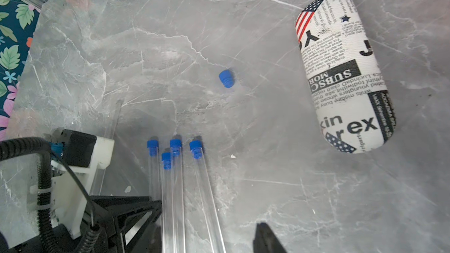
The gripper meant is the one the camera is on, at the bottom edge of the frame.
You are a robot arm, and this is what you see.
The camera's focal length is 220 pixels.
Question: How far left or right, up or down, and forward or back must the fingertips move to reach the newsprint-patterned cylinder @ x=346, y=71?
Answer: right by 13.1 centimeters, then up by 2.3 centimeters, then forward by 13.7 centimeters

